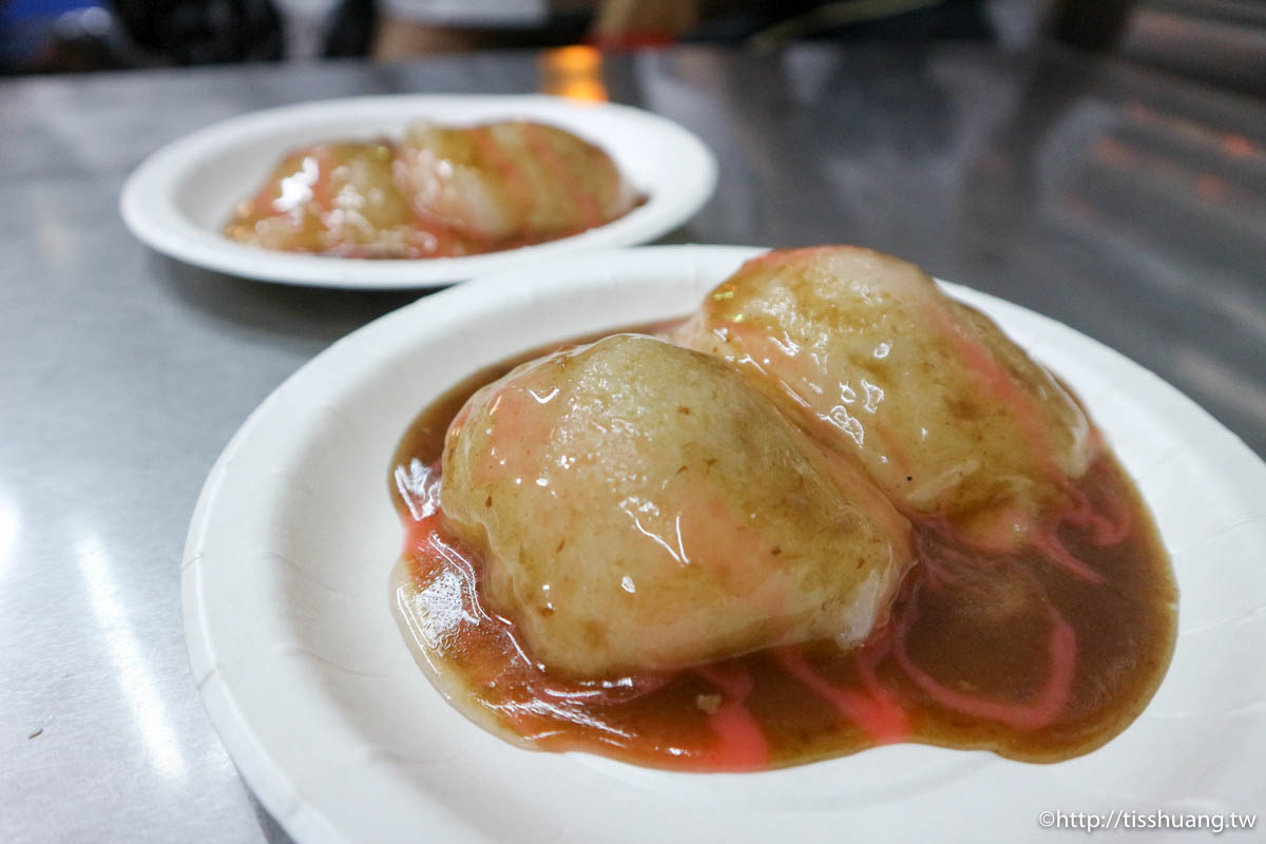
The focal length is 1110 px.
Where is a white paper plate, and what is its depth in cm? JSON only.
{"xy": [261, 140], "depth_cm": 35.6}
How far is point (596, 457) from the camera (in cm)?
16.9
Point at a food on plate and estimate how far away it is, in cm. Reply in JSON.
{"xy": [779, 538], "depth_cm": 16.6}
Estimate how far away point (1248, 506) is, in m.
0.19
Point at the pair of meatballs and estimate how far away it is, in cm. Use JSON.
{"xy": [751, 464], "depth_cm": 17.0}
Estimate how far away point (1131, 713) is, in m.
0.16
